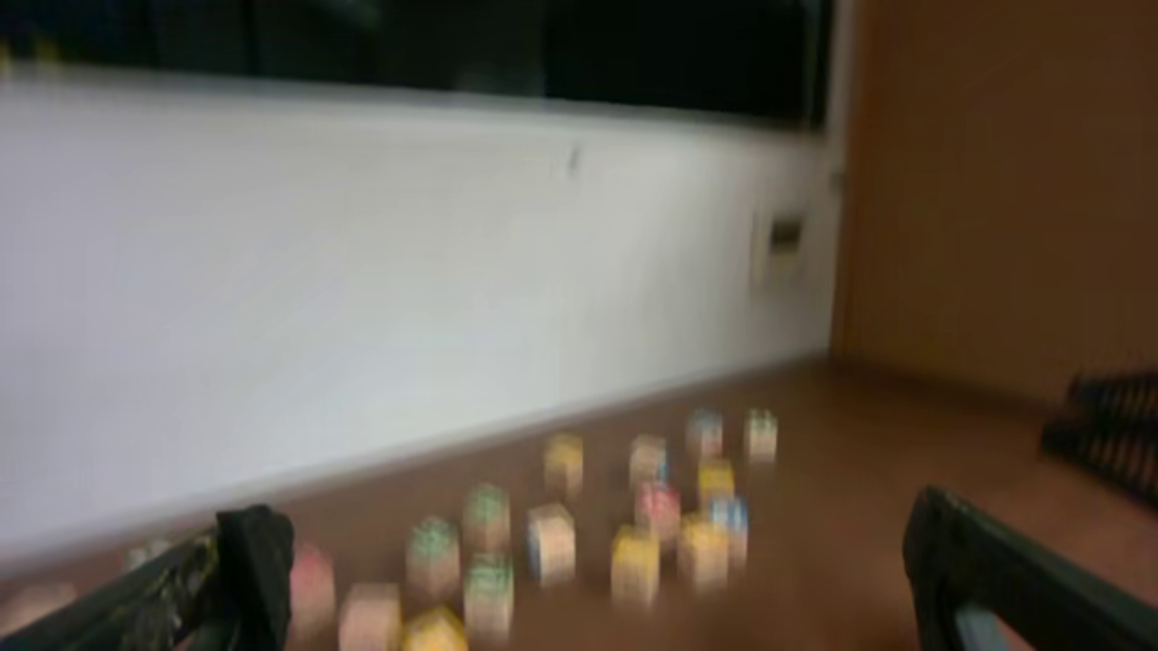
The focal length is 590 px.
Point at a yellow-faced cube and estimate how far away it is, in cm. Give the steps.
Location: (634, 548)
Opposite edges: (612, 566), (659, 566)
Apparent size = 659 - 612 = 47 px
Actual size: about 3.5 cm
Depth = focal length * actual size / apparent size = 590 * 3.5 / 47 = 43.9 cm
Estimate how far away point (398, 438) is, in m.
0.673
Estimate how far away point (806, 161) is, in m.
0.989
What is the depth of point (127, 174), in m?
0.489
